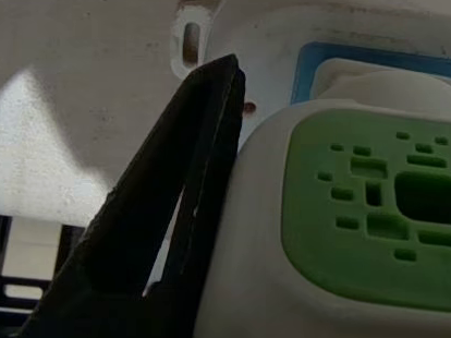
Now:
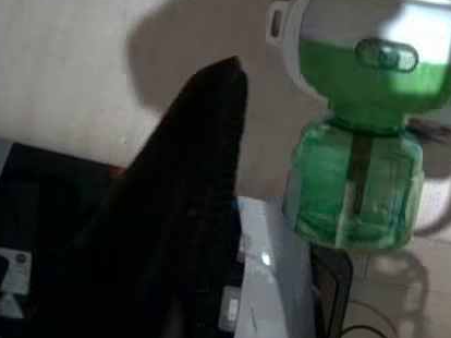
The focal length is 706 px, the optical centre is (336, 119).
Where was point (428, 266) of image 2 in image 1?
hidden
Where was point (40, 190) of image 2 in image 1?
out of view
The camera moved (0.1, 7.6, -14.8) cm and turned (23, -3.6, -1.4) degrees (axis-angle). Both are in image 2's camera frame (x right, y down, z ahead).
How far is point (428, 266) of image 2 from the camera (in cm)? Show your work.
Match in image 1: hidden, so can't triangulate
Estimated depth ≈ 115.3 cm
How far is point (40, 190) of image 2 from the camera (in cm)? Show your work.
Match in image 1: out of view, so can't triangulate
Estimated depth ≈ 88.4 cm
